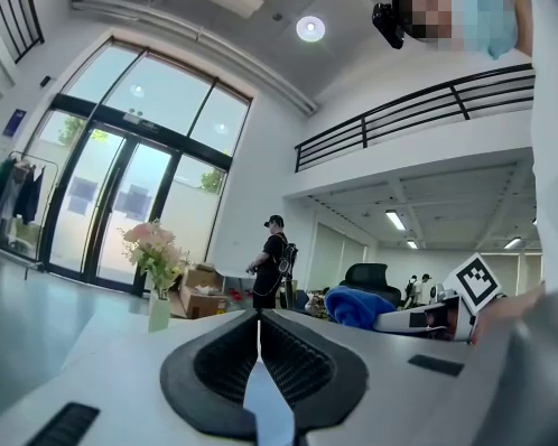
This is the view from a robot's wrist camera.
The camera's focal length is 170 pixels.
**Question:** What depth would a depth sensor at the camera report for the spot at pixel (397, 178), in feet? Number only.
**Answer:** 7.4

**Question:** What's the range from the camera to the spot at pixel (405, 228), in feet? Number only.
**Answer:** 11.2

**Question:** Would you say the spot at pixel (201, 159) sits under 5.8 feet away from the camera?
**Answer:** no

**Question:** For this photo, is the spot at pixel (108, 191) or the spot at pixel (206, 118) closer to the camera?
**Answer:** spot at pixel (108, 191)

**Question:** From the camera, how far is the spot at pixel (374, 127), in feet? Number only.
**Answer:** 8.0

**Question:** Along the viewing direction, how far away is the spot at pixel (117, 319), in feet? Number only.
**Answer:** 1.1

